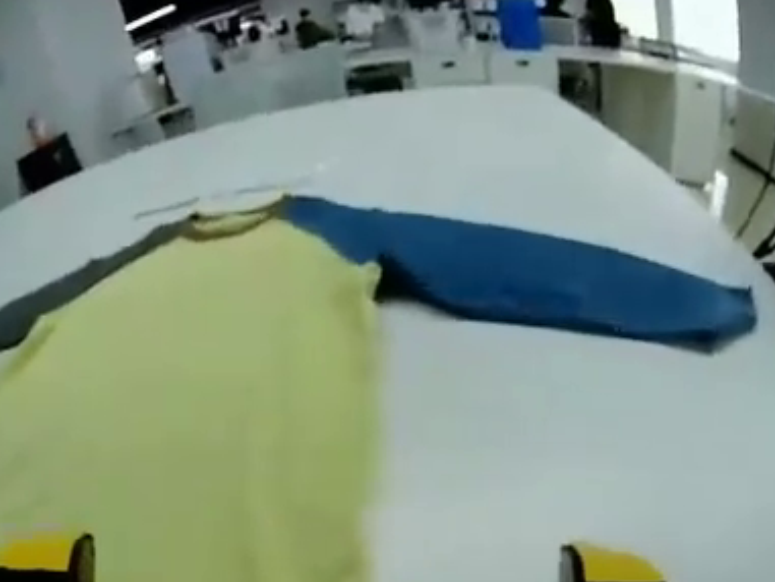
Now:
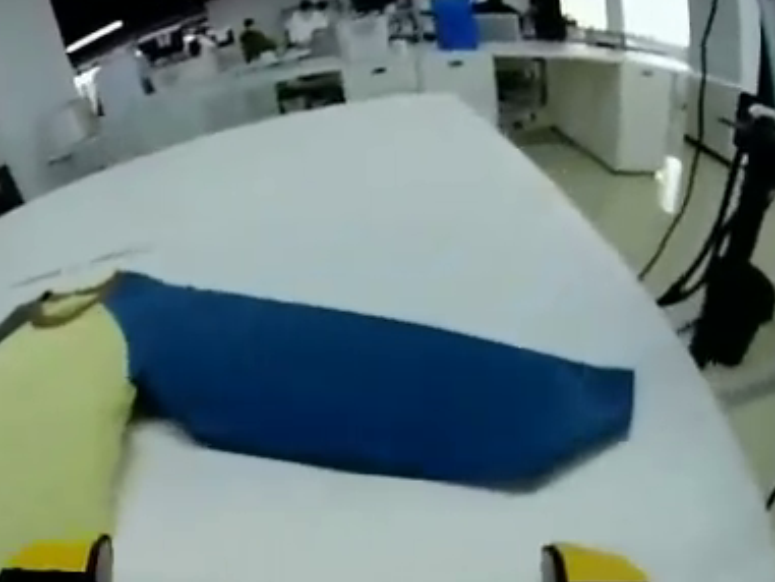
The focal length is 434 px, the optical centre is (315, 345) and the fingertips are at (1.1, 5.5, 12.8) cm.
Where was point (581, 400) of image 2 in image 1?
[720, 298]
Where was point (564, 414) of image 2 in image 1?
[709, 305]
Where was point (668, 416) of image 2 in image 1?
out of view
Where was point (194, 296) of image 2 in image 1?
[384, 215]
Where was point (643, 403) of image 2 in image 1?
[762, 313]
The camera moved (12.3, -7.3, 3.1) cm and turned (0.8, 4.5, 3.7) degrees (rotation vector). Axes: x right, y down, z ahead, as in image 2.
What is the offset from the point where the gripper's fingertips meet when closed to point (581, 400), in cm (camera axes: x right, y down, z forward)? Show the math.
Match in image 1: (720, 298)
Lens distortion: too large to triangulate
Estimated depth ≈ 18.5 cm
Right of the camera ≈ 13.2 cm
Down from the camera ≈ 2.7 cm
From the fingertips = (right, down, depth) - fingertips = (13.2, 2.7, 18.5) - (1.1, 5.5, 12.8) = (12.1, -2.8, 5.7) cm
Between the fingers? no
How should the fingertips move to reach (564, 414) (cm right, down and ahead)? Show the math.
Match in image 1: (709, 305)
Lens distortion: too large to triangulate
Estimated depth ≈ 18.3 cm
Right of the camera ≈ 12.0 cm
Down from the camera ≈ 3.3 cm
From the fingertips = (right, down, depth) - fingertips = (12.0, 3.3, 18.3) - (1.1, 5.5, 12.8) = (10.9, -2.2, 5.5) cm
Between the fingers? no
